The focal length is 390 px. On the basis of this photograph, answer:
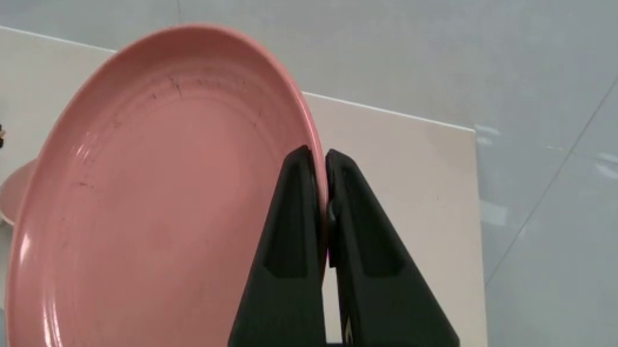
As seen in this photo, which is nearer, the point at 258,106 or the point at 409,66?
the point at 258,106

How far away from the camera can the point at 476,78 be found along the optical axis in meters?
0.665

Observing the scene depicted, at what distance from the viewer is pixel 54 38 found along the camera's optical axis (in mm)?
927

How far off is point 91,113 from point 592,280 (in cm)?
99.7

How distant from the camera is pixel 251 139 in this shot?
5.85 inches

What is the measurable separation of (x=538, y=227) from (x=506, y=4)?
1.494 ft

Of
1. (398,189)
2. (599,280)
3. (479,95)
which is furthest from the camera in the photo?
(599,280)

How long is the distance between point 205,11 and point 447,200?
57.6cm

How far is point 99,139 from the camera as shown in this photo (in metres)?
0.180

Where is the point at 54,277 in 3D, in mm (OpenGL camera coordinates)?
(-119, -48, -173)

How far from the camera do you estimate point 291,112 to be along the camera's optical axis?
0.433 ft

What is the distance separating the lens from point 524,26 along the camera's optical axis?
23.48 inches

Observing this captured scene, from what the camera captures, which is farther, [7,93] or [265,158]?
[7,93]

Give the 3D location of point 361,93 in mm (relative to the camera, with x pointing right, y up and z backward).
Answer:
(99, 154, -750)

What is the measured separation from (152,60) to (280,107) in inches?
2.75

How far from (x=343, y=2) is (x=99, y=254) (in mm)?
609

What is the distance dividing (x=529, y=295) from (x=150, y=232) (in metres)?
0.987

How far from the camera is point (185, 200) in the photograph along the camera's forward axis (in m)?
0.161

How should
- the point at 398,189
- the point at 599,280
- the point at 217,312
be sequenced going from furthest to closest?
the point at 599,280 > the point at 398,189 > the point at 217,312

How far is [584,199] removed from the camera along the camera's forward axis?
73.2 centimetres

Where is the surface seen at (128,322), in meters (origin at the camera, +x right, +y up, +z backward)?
(-0.075, -0.062, -0.157)

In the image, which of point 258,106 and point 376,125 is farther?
point 376,125

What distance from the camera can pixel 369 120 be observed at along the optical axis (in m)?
0.708
